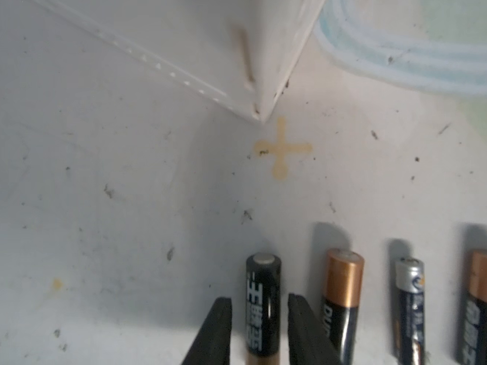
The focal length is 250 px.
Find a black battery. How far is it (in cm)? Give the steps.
Location: (262, 286)
Edge pixels: (245, 308), (280, 308)
Apparent span = 280 − 245 = 35 px
Real span ≈ 1.3 cm
Depth = focal length × real span / apparent span = 250 × 1.3 / 35 = 9.3 cm
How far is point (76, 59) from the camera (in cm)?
10.6
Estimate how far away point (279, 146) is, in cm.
10.3
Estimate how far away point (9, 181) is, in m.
0.108
